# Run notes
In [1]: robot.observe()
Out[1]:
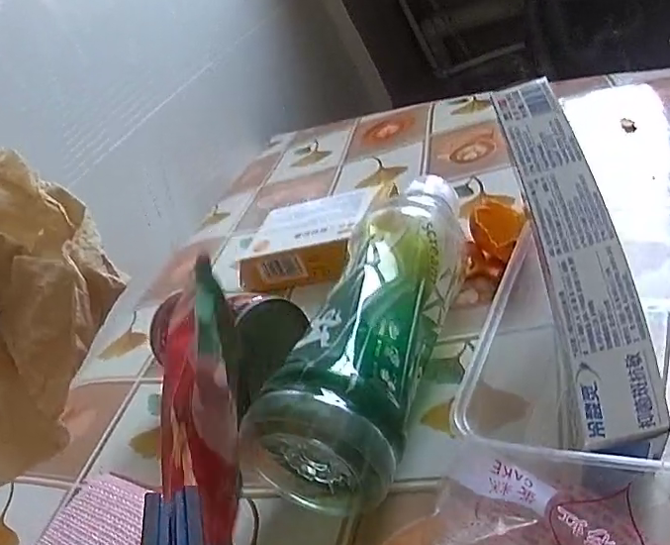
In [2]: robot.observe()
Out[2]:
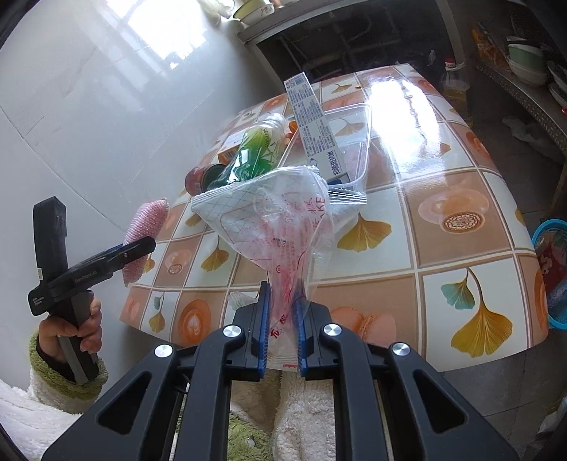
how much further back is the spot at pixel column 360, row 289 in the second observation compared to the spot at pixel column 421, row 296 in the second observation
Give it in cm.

Looks like 3.1 centimetres.

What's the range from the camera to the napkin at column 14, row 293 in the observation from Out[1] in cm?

Depth: 17.3 centimetres.

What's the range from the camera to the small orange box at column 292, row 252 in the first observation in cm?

It's roughly 44.9 centimetres from the lens.

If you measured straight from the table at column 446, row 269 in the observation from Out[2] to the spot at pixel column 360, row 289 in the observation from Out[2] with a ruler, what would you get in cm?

I'd say 7.4 centimetres.

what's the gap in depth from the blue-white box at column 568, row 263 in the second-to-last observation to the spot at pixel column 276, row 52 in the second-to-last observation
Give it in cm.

Just about 73.1 centimetres.

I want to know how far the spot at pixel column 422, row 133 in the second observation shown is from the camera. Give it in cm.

Depth: 23.5 centimetres.

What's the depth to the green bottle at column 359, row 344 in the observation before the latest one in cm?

Roughly 27.9 centimetres from the viewpoint.

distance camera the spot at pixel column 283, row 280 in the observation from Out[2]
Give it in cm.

Approximately 10.0 centimetres.

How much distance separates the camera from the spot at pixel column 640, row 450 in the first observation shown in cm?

20.2 centimetres or so.

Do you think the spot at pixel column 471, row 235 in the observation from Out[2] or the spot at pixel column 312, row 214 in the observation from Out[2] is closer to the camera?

The spot at pixel column 312, row 214 in the observation from Out[2] sits closer.

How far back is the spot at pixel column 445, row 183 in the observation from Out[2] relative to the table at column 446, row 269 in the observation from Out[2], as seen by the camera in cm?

It's 4.0 centimetres deeper.

